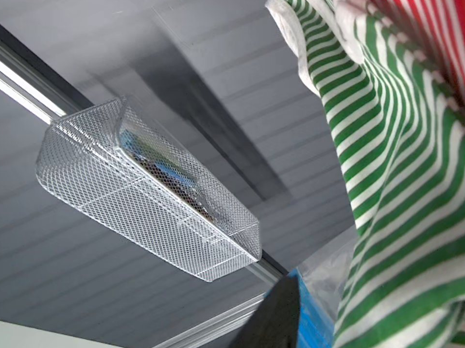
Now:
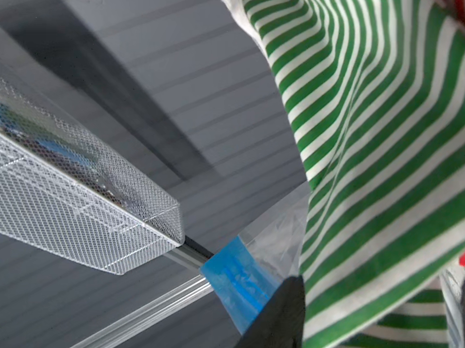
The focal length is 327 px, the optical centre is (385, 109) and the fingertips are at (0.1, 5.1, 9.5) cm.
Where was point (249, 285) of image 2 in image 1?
[304, 317]
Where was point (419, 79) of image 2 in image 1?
[439, 162]
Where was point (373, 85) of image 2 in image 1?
[407, 152]
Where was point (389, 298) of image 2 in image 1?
out of view
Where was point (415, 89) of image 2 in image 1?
[435, 170]
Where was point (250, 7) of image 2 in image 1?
[313, 69]
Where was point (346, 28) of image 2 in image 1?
[391, 94]
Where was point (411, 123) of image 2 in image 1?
[425, 201]
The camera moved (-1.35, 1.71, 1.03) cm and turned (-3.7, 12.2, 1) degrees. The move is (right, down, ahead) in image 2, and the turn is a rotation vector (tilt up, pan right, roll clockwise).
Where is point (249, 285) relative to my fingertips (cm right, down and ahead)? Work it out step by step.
In image 1: (304, 317)
Lens distortion: small, but non-square pixels can throw off triangulation
Depth ~ 23.0 cm
Right of the camera ~ -9.6 cm
Down from the camera ~ 11.5 cm
Offset = (right, down, depth) - fingertips = (-9.6, 11.5, 23.0) - (0.1, 5.1, 9.5) = (-9.7, 6.4, 13.5) cm
Between the fingers? no
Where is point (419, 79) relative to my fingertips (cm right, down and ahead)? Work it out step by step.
In image 1: (439, 162)
Lens distortion: small, but non-square pixels can throw off triangulation
Depth ~ 9.5 cm
Right of the camera = (x - centre x) * depth / focal length = (419 - 385) * 9.5 / 327 = 1.0 cm
Down from the camera = (y - centre y) * depth / focal length = (79 - 109) * 9.5 / 327 = -0.9 cm
Offset = (right, down, depth) - fingertips = (1.0, -0.9, 9.5) - (0.1, 5.1, 9.5) = (0.9, -6.0, 0.0) cm
Between the fingers? no
